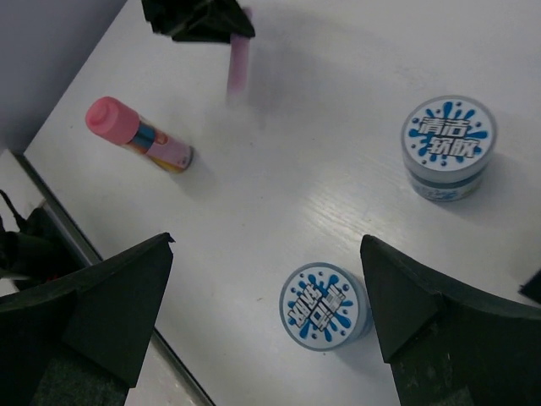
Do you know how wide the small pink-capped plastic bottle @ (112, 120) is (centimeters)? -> Looks like 3.5 centimeters.
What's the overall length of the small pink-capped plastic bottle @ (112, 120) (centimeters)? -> Maybe 12.7 centimeters.
